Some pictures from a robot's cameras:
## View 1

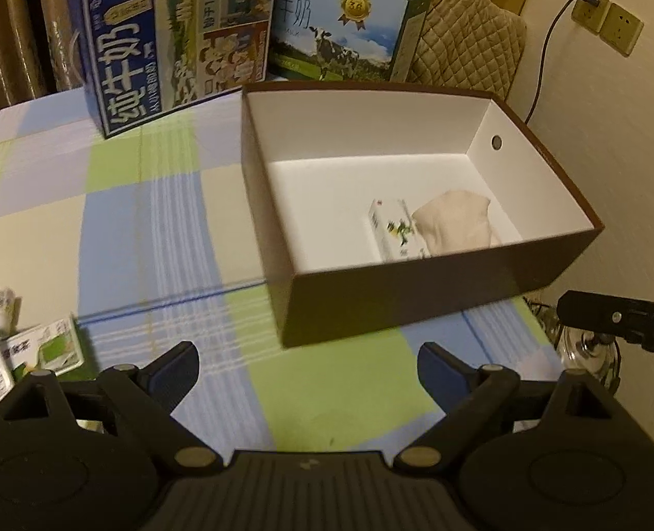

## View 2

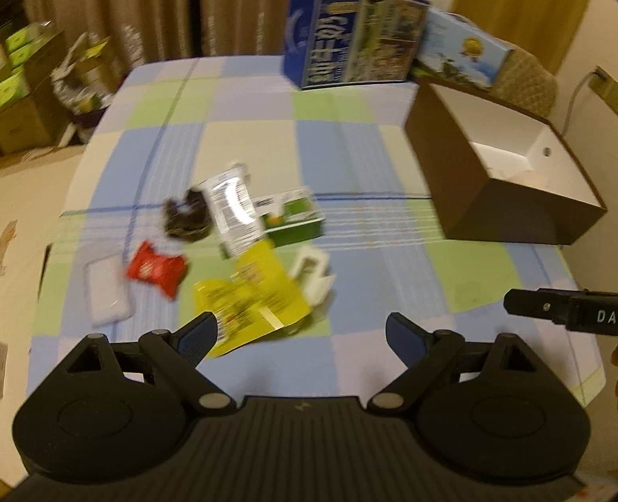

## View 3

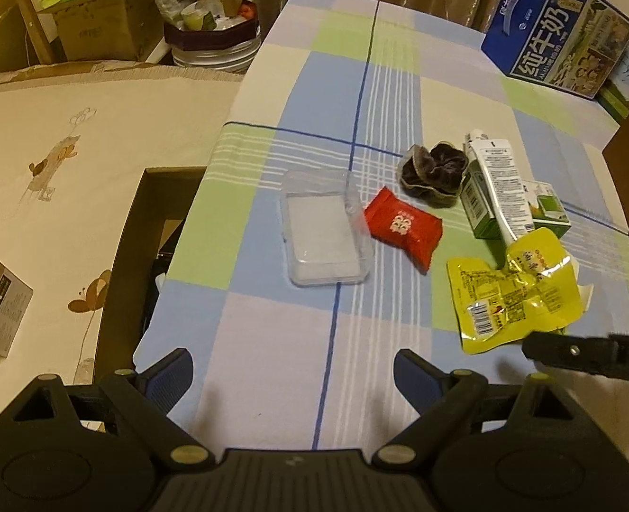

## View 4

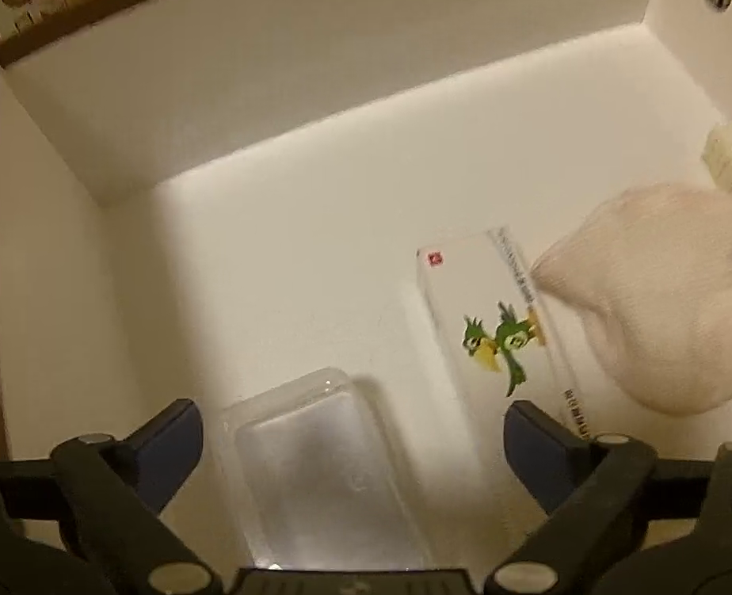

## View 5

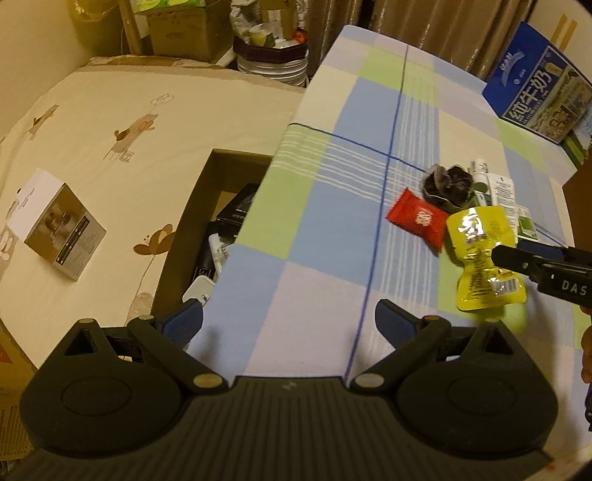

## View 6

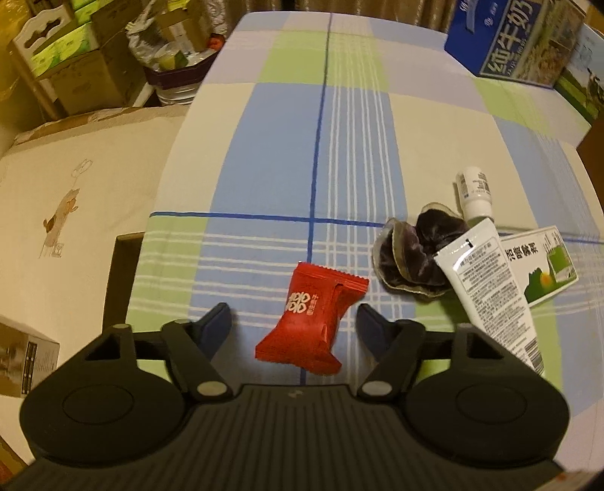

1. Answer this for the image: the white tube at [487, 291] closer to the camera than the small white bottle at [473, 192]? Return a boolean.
true
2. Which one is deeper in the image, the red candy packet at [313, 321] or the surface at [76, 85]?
the surface at [76, 85]
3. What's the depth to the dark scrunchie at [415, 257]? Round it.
~15 centimetres
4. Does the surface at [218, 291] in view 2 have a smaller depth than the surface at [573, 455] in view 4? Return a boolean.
false
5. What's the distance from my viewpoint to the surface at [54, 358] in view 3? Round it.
~43 centimetres
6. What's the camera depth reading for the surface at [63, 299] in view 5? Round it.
~44 centimetres
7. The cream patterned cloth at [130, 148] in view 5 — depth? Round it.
~64 centimetres
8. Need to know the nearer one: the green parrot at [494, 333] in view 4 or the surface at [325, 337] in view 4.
the green parrot at [494, 333] in view 4
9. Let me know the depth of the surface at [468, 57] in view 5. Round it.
~102 centimetres
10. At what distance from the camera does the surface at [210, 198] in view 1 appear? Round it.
~42 centimetres
